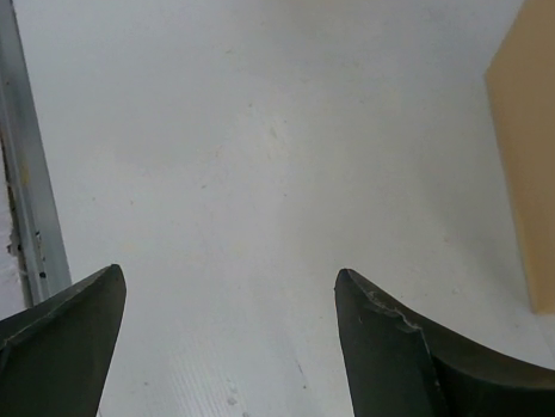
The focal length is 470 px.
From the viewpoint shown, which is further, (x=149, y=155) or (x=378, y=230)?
(x=149, y=155)

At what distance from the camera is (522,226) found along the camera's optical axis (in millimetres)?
363

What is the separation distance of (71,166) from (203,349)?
0.708 ft

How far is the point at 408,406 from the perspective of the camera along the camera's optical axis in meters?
0.085

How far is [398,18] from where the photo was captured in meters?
0.453

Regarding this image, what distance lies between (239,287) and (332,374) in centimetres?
9.7

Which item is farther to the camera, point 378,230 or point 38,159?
point 38,159

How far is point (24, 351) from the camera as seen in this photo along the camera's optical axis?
0.082m

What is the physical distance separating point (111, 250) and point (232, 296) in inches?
4.52

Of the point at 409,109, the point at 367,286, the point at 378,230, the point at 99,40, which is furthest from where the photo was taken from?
the point at 99,40

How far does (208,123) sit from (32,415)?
0.367 meters

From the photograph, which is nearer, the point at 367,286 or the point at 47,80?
the point at 367,286

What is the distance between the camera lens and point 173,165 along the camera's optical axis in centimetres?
41.9

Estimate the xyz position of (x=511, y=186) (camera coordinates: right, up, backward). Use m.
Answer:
(0.184, 0.017, -0.378)

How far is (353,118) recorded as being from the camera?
0.417 metres

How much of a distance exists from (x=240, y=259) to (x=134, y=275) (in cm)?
9.1

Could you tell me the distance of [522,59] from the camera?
35.0 cm

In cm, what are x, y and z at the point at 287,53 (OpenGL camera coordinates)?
(0.9, 14.7, -45.2)

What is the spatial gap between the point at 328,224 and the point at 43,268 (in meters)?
0.252

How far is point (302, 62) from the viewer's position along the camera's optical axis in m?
0.446

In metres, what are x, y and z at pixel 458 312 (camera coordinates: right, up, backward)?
(0.133, -0.076, -0.347)

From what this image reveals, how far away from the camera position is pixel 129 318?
0.369 metres

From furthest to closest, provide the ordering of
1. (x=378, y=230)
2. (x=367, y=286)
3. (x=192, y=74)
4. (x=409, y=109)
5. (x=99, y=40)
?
(x=99, y=40) → (x=192, y=74) → (x=409, y=109) → (x=378, y=230) → (x=367, y=286)
